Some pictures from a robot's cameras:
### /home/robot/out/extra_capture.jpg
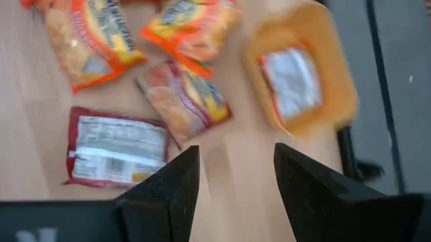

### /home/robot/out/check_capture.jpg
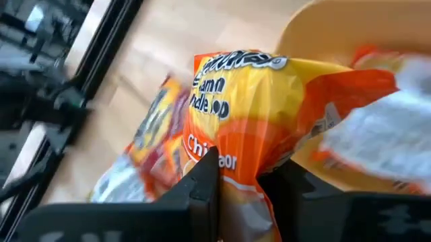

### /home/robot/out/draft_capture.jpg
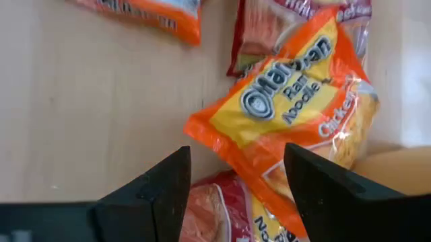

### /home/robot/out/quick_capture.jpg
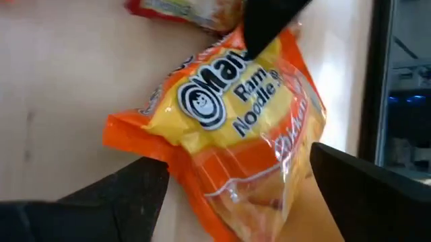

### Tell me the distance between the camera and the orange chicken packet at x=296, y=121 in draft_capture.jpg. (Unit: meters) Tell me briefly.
Somewhere near 0.142 m.

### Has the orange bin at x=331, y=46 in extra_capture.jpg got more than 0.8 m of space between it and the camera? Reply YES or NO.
NO

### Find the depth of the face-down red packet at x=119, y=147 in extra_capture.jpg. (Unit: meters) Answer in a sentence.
Its depth is about 0.315 m.

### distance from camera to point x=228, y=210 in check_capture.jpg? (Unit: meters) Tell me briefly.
Approximately 0.072 m.

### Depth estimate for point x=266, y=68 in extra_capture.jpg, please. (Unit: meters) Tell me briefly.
0.365 m.

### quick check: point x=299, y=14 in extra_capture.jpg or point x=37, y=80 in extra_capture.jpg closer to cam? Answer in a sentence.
The nearer one is point x=37, y=80 in extra_capture.jpg.

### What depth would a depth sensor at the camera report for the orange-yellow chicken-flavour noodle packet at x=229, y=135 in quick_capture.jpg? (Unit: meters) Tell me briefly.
Estimated at 0.097 m.

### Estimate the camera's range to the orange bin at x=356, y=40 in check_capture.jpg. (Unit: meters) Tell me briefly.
0.190 m, roughly.

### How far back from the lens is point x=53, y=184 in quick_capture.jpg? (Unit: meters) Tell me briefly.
About 0.096 m.

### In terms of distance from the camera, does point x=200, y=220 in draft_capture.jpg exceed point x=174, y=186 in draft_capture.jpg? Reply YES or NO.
YES

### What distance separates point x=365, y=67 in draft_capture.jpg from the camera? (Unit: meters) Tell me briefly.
Maybe 0.219 m.

